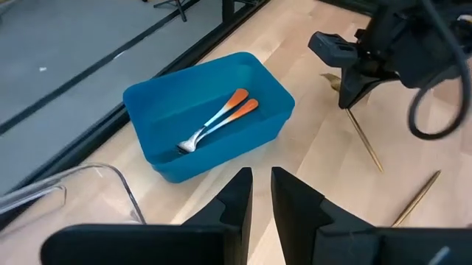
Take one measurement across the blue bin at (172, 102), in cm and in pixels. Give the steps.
True size ≈ 13.4 cm
Edges: (195, 66), (231, 158)
Size in the image = √((231 − 195)² + (158 − 66)²) = 99 px
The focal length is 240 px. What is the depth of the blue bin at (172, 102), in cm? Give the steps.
Distance = focal length × true size / size in the image = 240 × 13.4 / 99 = 32.5 cm
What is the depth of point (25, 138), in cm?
128.7
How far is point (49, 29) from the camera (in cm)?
187.3
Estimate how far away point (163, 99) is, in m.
0.337
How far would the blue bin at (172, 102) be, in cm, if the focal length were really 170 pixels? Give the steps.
Distance = focal length × true size / size in the image = 170 × 13.4 / 99 = 23.0 cm
